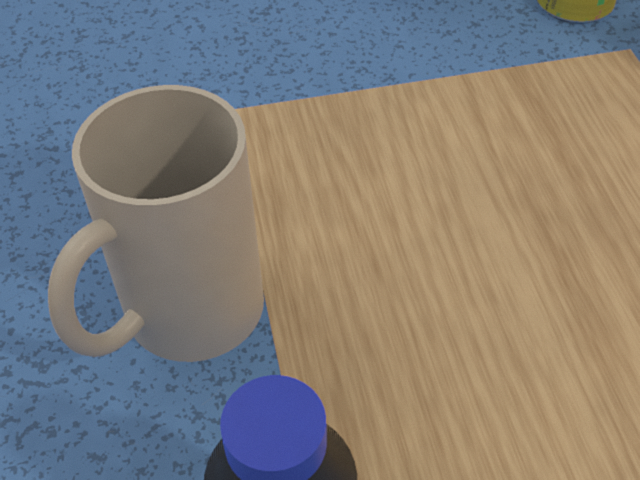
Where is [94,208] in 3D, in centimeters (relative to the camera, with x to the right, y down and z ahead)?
(-8.9, -1.2, 33.4)

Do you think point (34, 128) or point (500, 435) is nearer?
point (500, 435)

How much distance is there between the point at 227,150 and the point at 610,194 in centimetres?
22.3

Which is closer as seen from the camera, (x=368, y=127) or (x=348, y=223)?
(x=348, y=223)

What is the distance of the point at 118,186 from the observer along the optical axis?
1.255 ft

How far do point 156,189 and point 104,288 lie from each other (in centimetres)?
6.5

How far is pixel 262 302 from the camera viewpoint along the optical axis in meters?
0.419

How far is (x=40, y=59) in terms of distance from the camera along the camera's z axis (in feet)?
1.810

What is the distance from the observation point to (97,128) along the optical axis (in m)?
0.353

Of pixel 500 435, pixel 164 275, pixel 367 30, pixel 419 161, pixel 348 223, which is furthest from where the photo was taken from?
pixel 367 30

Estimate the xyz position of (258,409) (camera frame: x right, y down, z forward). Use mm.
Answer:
(-18, 48, 241)

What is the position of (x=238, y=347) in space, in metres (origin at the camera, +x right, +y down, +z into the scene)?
(-0.039, 0.052, 0.408)

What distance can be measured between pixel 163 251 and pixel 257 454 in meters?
0.128

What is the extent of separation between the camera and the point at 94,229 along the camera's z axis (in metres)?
0.329

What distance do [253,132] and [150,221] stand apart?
0.190 m

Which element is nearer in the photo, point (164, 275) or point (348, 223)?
point (164, 275)

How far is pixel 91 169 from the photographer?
0.354 m

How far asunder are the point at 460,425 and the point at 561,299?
3.54 inches

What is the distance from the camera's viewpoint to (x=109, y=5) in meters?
0.589

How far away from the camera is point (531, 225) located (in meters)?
0.454

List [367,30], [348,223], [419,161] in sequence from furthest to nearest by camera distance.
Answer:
[367,30]
[419,161]
[348,223]

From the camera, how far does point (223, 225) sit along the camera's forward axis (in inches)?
13.49

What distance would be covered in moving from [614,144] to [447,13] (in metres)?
0.155
